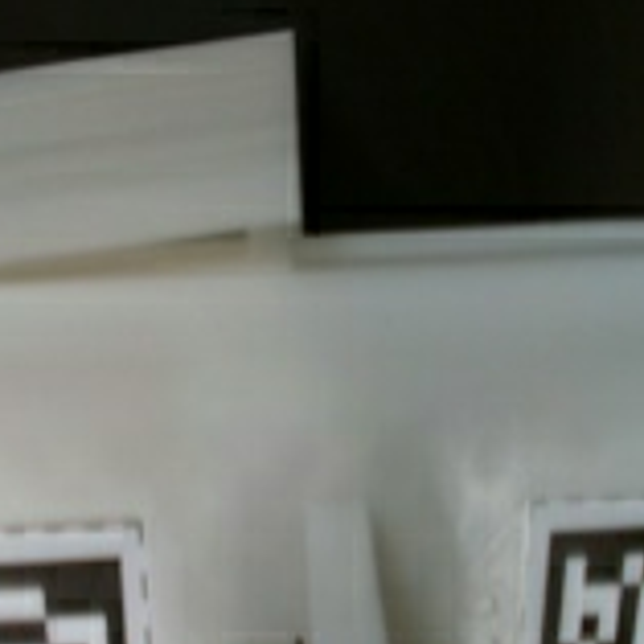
Measured from the camera, the spot at (248, 14) is 12.5 cm away.
Along the camera's viewing axis, the spot at (166, 14) is 12.4 cm out.
The spot at (338, 157) appears at a camera distance of 13.1 cm.
The distance between the lens and the spot at (313, 125) is 13.0 cm.
Going straight from the spot at (166, 14) to the spot at (420, 51) covers 4.9 cm.
